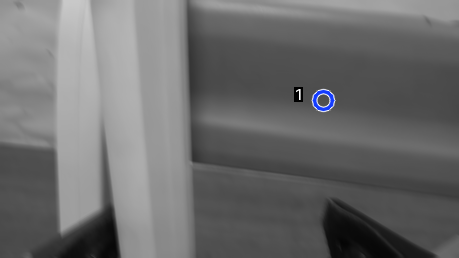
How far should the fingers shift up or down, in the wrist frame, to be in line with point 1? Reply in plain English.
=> The gripper's vertical error to point 1, expressed in its own frame, is 3.6cm up.
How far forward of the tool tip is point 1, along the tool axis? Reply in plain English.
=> Along where the gripper points, the separation between its tips and point 1 is 2.5cm.
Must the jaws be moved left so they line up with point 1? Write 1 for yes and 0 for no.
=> 0
